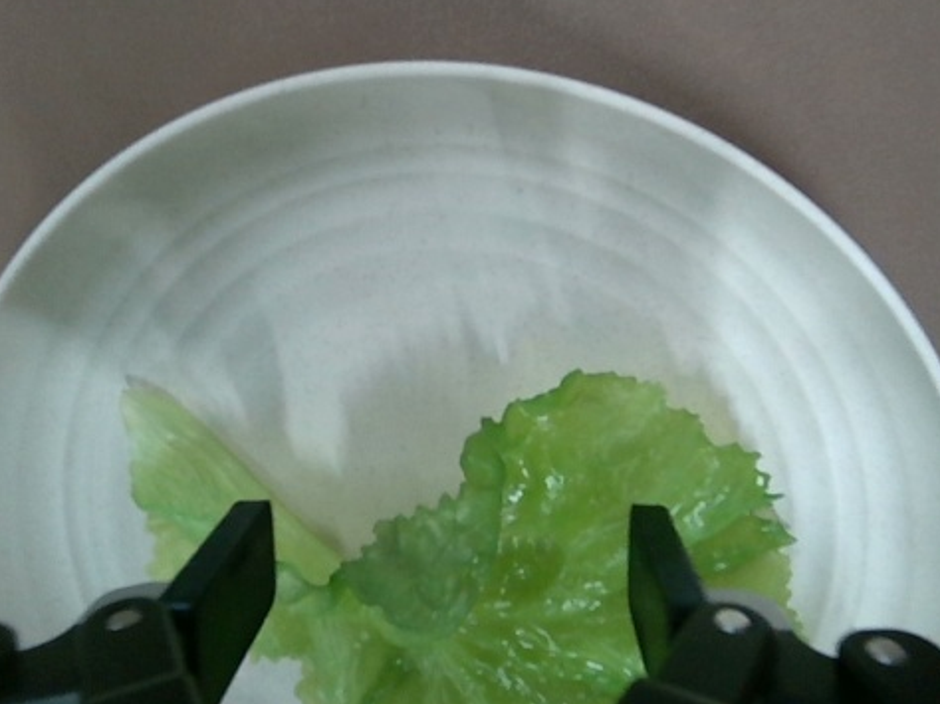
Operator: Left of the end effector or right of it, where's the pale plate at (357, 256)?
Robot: left
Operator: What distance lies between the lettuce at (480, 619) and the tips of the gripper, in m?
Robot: 0.016 m
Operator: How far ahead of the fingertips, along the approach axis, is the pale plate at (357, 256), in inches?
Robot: 0.5 in
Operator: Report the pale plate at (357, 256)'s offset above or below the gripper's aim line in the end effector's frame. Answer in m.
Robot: 0.064 m up
